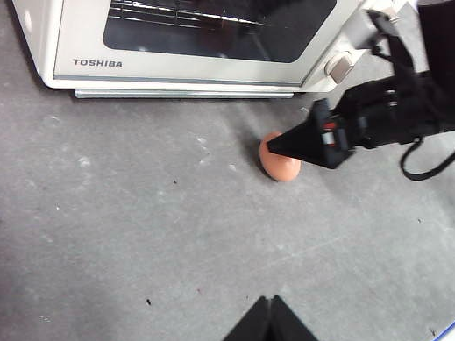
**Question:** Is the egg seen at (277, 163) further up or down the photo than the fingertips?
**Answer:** The egg seen at (277, 163) is further up in the photo.

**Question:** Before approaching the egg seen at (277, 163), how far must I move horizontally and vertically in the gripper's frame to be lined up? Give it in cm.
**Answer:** You'd move 0.7 centimeters to the right and 3.3 centimeters down.

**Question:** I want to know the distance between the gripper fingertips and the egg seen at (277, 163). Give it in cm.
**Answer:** The gap is 32.4 centimeters.

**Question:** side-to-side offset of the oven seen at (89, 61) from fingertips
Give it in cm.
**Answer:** Probably 15.3 centimeters to the left.

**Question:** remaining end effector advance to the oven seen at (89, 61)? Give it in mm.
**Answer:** The oven seen at (89, 61) is 254 millimeters ahead.

